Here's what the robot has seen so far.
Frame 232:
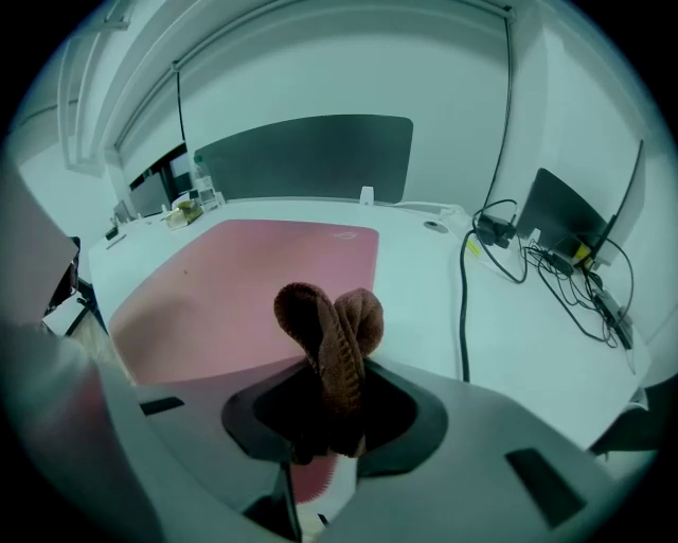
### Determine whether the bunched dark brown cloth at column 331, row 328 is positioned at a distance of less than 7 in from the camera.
Yes

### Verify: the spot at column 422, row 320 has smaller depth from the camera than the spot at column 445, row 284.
Yes

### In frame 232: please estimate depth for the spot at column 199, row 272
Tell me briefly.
About 9.3 in from the camera.

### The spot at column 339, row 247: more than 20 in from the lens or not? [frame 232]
No

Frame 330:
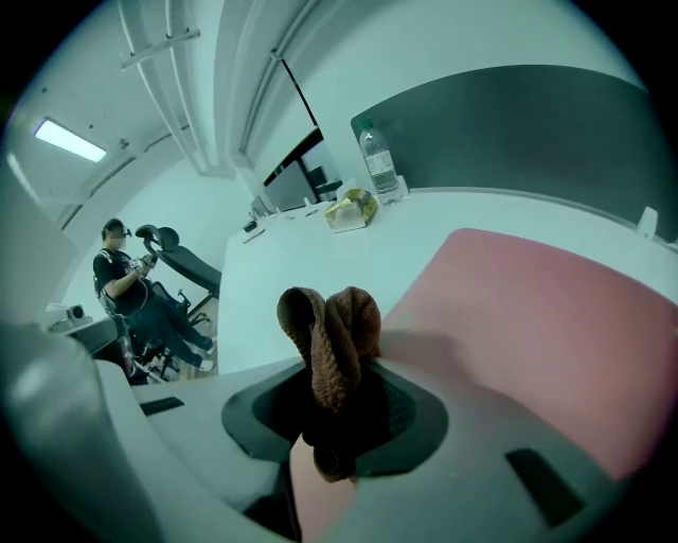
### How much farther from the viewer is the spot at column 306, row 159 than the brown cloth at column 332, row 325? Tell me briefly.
That's about 54.4 in.

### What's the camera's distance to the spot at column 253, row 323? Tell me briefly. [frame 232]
That's 6.6 in.

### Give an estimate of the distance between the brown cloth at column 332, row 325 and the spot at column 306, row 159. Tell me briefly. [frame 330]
approx 74.3 in

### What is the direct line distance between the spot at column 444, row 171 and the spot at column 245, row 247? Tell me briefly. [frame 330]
Just about 36.5 in.

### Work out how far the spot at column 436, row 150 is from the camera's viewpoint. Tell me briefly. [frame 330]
10.7 in from the camera.

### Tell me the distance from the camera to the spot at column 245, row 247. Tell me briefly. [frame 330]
About 32.0 in.

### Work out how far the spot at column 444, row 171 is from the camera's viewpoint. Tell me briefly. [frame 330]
Somewhere near 11.7 in.

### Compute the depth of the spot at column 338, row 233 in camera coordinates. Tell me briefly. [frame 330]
That's 15.0 in.

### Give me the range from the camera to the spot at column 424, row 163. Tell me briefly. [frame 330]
About 12.5 in.

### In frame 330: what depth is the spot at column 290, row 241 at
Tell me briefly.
That's 19.7 in.

